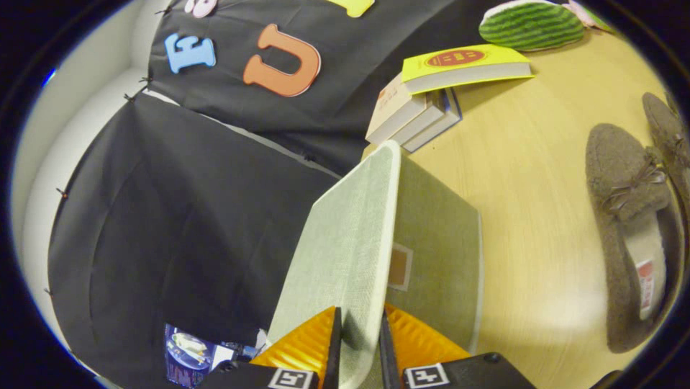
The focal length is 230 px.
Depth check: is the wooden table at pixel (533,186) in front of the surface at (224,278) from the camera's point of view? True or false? True.
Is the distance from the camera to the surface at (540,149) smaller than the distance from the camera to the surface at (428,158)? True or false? True.
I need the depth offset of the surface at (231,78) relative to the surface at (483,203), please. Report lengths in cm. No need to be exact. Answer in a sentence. How much farther the surface at (231,78) is than the surface at (483,203) from the camera: 46 centimeters.
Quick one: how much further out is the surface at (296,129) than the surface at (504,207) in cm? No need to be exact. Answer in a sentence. Seen from the camera, the surface at (296,129) lies further off than the surface at (504,207) by about 69 centimeters.
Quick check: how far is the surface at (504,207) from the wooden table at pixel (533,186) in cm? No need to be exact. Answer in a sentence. Measured in 3D, the distance from the surface at (504,207) to the wooden table at pixel (533,186) is 5 centimeters.
